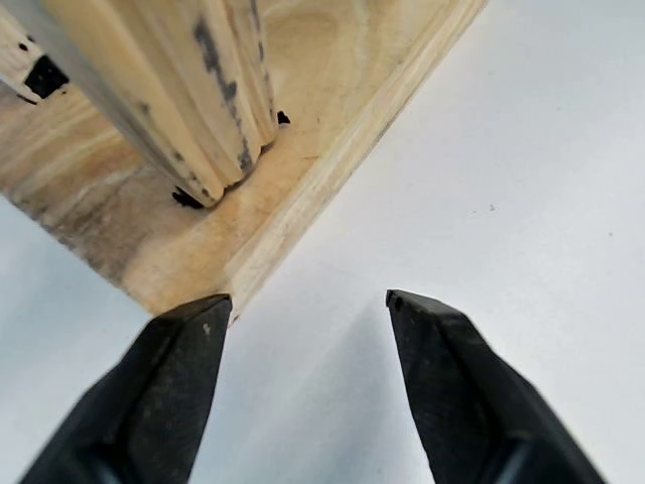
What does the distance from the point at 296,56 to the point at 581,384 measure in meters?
0.172

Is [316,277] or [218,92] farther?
[316,277]

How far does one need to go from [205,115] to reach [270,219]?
1.48 inches

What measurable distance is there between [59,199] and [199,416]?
0.362ft

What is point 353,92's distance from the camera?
129 millimetres

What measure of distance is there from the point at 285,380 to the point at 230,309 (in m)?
0.034

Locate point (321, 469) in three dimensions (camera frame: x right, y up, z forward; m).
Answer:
(0.002, -0.064, 0.098)

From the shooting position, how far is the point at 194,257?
10.9cm

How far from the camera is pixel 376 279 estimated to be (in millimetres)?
118

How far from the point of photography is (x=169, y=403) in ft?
0.210

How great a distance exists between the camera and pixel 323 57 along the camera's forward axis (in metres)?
0.138

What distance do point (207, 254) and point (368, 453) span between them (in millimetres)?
85

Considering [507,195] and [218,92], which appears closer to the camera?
[218,92]

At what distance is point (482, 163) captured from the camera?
0.436 ft

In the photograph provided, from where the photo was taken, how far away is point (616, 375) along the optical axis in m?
0.102

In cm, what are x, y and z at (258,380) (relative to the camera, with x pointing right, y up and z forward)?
(-2.1, -3.9, 10.9)

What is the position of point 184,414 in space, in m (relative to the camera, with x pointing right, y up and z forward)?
(-0.030, -0.033, 0.070)

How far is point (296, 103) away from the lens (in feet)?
0.426

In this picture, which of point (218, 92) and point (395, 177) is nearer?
point (218, 92)

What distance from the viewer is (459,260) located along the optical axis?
0.120 meters

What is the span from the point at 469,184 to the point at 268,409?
12.0cm
